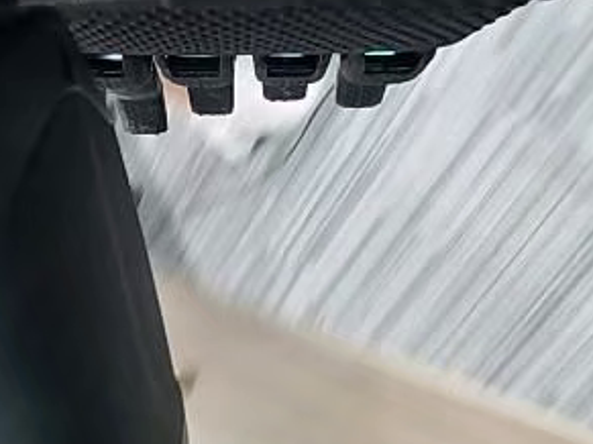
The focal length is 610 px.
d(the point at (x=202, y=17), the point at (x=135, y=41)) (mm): 13
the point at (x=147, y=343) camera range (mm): 69
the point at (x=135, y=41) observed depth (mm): 74
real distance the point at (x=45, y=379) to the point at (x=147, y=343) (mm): 16
